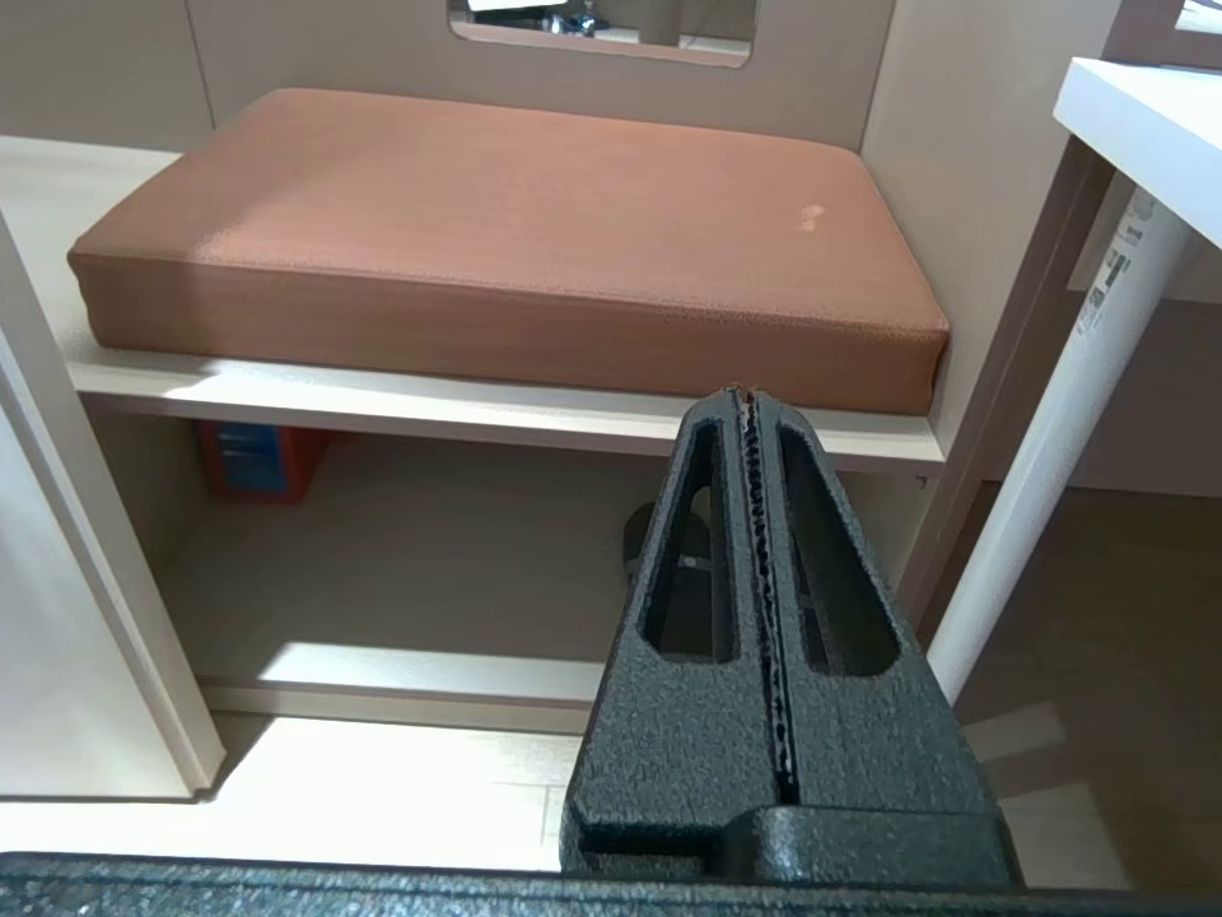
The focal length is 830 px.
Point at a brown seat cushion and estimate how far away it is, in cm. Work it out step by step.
Location: (396, 233)
Opposite edges: (114, 209), (923, 277)
Apparent size = √((923 − 114)² + (277 − 209)²) = 812 px
Real size ≈ 66.0 cm
Depth = focal length × real size ÷ apparent size = 830 × 66.0 ÷ 812 = 67.5 cm
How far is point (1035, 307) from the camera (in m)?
0.56
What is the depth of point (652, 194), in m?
0.77
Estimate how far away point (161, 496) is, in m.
0.89
